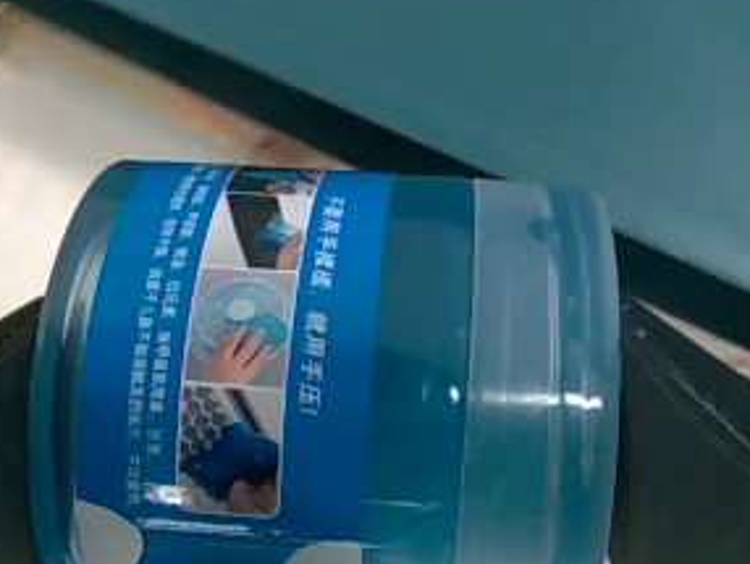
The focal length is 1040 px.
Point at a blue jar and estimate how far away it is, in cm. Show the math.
Location: (308, 355)
Endpoints: (36, 379), (616, 418)
Size in pixels = sqrt((616 - 36)**2 + (418 - 379)**2) = 581 px
True size ~ 6.4 cm
Depth = focal length * true size / size in pixels = 1040 * 6.4 / 581 = 11.5 cm
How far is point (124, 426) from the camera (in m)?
0.112
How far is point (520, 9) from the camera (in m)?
0.180
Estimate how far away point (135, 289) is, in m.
0.117
